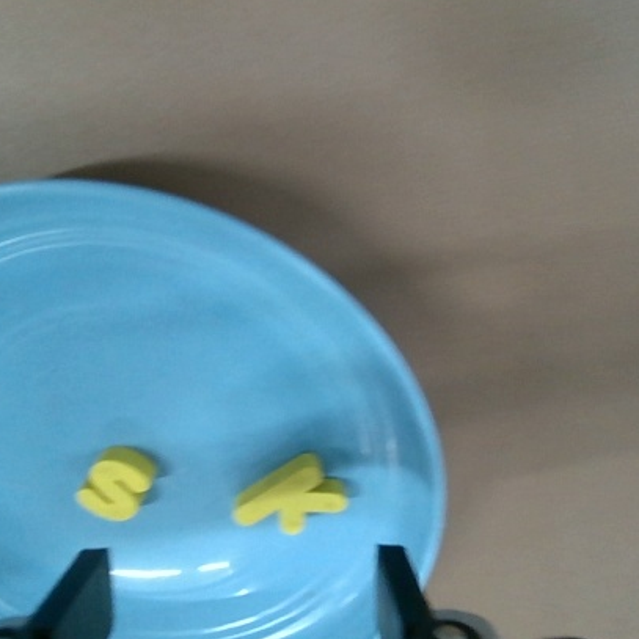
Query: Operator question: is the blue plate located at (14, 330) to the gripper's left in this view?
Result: Yes.
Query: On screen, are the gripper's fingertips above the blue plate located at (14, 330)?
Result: No.
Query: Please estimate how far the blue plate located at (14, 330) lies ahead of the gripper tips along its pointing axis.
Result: 0.018 metres.
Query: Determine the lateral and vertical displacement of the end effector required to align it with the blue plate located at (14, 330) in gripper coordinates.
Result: Left by 0.068 metres, up by 0.064 metres.
